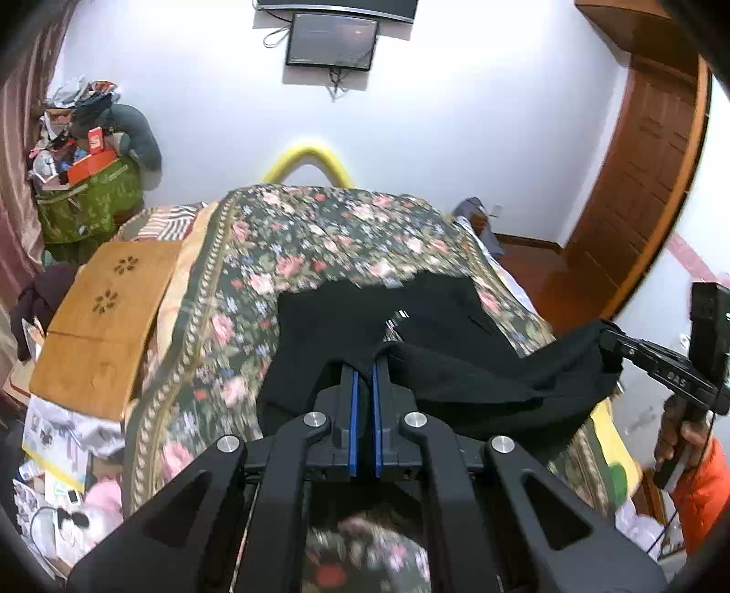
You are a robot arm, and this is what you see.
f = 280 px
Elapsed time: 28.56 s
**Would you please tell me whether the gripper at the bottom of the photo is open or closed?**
The gripper at the bottom appears to be closed or nearly closed.

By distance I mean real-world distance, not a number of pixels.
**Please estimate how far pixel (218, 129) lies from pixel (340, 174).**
71cm

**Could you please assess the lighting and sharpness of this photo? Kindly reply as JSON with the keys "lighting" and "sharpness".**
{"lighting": "bright", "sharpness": "slightly soft"}

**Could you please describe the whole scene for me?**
This is a bedroom with a bed covered in a floral spread, on which a black garment is laid out. A gripper reaches in from the bottom, while another handheld gripper on the right, held by a person with an orange sleeve, pulls at part of the garment. Around the bed are white walls, a brown wooden door and various piled belongings.

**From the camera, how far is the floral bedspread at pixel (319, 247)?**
62cm

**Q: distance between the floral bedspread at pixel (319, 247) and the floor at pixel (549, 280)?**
182cm

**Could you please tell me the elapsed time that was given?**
28.56 s

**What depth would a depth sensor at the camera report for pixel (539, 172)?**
159cm

